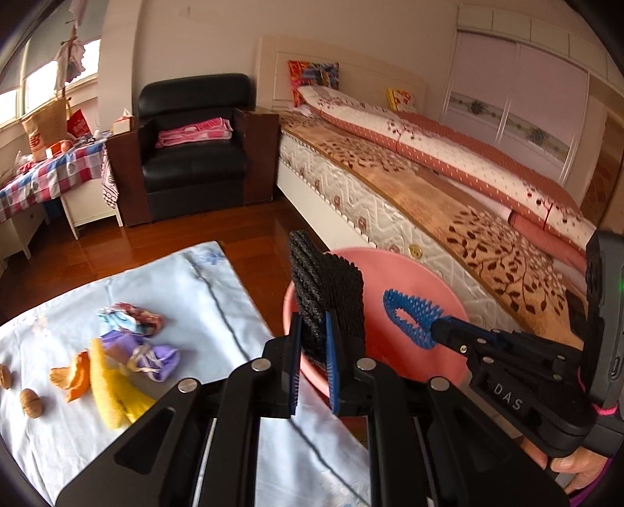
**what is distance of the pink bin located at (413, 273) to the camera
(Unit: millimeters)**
Roughly 322 millimeters from the viewpoint.

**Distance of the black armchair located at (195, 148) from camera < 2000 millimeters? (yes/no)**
Yes

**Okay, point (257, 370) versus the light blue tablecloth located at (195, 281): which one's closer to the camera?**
Point (257, 370), by the look of it.

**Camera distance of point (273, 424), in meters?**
0.171 meters, roughly.

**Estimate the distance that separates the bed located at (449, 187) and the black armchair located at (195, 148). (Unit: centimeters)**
roughly 118.3 centimeters

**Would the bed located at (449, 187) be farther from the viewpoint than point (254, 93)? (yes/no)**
No

